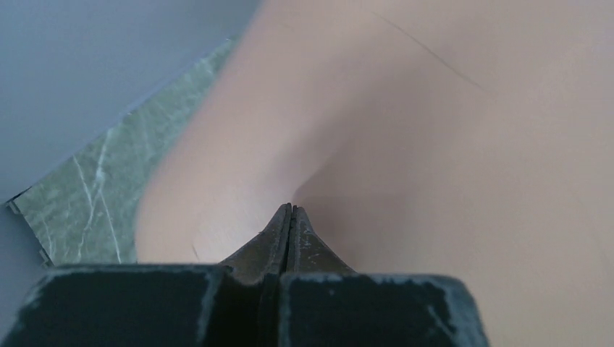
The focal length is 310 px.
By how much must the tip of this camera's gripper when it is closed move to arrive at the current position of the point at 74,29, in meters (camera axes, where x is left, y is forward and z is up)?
(0.196, 0.120, 0.145)

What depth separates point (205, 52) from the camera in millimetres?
396

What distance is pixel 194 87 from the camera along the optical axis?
15.85 inches

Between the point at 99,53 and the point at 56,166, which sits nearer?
the point at 99,53

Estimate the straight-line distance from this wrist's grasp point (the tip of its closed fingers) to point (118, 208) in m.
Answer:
0.371

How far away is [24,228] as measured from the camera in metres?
0.453

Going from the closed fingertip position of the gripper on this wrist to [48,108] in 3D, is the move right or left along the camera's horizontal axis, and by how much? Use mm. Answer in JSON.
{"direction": "left", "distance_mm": 273}

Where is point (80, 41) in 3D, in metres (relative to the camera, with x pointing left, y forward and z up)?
(0.207, 0.284, 0.123)

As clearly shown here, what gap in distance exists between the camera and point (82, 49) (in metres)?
0.294

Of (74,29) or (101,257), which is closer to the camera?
(74,29)

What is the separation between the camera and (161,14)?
0.308 metres

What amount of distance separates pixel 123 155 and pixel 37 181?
0.461 ft

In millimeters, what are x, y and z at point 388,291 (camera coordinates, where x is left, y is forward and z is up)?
(-9, 33, -12)

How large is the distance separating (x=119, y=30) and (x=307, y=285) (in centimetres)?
35.3

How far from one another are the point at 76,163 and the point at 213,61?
239 mm

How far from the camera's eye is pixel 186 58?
38.7 cm

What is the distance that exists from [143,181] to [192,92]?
136 millimetres

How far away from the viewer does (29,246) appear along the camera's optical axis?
450 mm

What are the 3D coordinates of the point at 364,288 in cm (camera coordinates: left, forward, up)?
(-0.6, 3.3, -1.2)

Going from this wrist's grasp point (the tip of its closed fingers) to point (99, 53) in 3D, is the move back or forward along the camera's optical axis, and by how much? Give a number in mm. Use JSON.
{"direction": "forward", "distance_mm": 158}

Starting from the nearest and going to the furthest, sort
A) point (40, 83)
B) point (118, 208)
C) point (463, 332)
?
point (463, 332), point (40, 83), point (118, 208)

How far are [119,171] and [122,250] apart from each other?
0.108 m

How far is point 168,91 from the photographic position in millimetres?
407

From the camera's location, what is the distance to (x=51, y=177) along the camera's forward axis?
0.433 m

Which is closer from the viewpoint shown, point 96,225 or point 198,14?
point 198,14

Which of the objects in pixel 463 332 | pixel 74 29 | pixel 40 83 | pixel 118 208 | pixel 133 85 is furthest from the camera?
pixel 118 208

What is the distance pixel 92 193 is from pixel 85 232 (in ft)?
0.185
